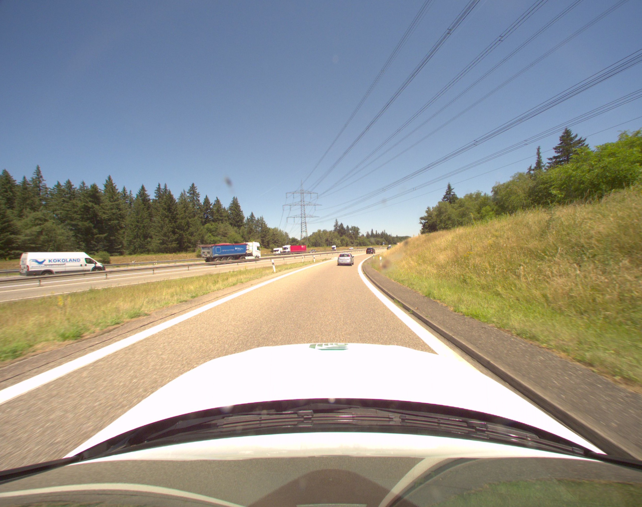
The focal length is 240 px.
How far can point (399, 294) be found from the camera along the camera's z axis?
8.53 meters

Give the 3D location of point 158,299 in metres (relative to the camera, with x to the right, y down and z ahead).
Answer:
(-5.57, 1.55, 7.99)

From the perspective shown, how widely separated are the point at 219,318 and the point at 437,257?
12.8 meters

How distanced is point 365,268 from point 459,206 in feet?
205

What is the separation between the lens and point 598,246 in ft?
21.7

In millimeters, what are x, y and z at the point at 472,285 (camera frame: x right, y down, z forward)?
(4954, 1100, 8077)

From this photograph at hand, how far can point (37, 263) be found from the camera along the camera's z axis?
24.8 meters

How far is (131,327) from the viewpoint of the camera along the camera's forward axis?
16.7ft

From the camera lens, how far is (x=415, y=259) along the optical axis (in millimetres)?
19583

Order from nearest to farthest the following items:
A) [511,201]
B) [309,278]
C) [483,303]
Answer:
[483,303] < [309,278] < [511,201]

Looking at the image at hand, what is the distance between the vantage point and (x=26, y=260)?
24179 millimetres

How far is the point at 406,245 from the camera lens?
35188mm

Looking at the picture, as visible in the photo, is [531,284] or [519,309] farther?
[531,284]

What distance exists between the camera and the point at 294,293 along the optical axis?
9.25 meters

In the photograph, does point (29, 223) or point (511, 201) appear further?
point (29, 223)

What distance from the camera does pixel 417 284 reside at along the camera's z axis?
9.80 metres

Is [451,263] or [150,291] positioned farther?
[451,263]

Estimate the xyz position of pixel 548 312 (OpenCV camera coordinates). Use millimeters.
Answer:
(4457, 1194, 4807)

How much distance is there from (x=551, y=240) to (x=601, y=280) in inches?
159

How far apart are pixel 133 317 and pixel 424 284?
9298 mm

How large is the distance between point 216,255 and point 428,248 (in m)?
32.1

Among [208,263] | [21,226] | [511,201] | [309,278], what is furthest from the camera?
[21,226]

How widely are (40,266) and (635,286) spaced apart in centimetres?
4066
